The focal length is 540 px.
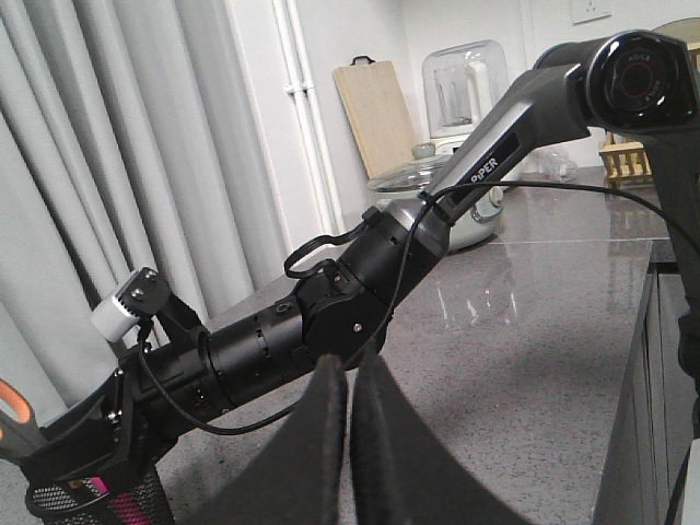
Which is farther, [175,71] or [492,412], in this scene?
[175,71]

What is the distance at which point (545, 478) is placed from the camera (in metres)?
0.428

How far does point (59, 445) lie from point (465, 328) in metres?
0.483

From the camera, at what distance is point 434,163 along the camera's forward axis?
104.3 centimetres

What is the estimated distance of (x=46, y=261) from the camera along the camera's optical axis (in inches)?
28.42

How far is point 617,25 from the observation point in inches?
51.06

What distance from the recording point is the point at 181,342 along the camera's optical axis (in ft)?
1.192

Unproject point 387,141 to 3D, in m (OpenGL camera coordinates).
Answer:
(0.093, 0.248, -1.347)

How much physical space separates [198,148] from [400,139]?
2.063 feet

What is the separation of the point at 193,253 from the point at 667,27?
114.1 cm

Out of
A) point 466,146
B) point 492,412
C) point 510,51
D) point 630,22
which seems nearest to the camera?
point 466,146

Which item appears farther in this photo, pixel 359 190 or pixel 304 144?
pixel 359 190

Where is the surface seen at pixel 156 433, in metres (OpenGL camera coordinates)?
(-0.131, -0.131, -0.369)

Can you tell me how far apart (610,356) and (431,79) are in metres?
0.957

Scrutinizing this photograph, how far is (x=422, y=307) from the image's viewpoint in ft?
2.554

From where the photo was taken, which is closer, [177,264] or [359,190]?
[177,264]

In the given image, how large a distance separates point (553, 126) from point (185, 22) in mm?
747

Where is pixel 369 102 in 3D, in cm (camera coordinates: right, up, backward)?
(4.5, 33.9, -131.9)

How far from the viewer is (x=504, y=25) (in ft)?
4.661

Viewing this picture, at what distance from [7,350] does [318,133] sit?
2.342ft

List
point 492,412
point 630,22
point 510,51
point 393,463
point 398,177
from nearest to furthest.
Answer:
point 393,463, point 492,412, point 398,177, point 630,22, point 510,51

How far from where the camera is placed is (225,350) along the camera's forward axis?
0.363 meters

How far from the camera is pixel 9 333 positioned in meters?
0.650
